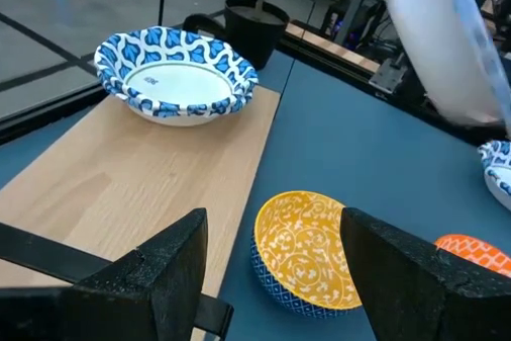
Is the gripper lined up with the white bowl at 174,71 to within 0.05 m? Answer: No
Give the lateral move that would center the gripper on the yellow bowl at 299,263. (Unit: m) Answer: Best guess: 0.043 m right.
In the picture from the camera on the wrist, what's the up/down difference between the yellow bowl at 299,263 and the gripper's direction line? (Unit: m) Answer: A correction of 0.147 m down.
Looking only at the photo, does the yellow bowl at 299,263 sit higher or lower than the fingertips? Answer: In the photo, the yellow bowl at 299,263 appears lower than the fingertips.
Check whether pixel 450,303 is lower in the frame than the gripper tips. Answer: Yes.
